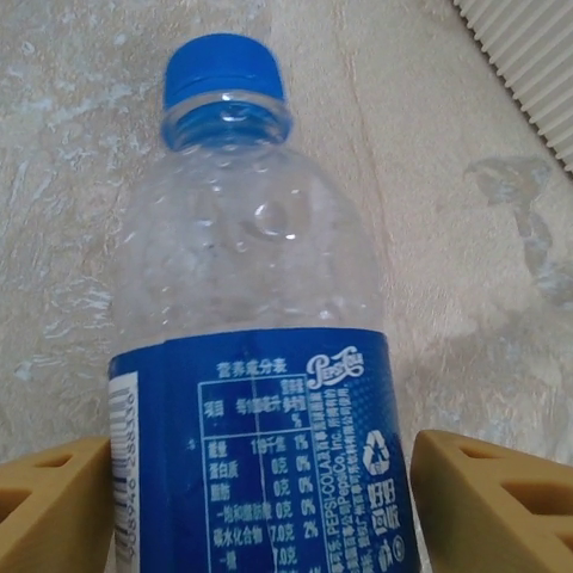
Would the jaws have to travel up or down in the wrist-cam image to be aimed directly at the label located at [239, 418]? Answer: Up
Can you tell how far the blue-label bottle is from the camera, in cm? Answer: 7.9 cm
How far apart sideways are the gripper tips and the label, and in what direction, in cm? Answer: Left by 0.3 cm
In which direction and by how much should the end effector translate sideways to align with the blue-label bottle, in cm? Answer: Left by 0.4 cm
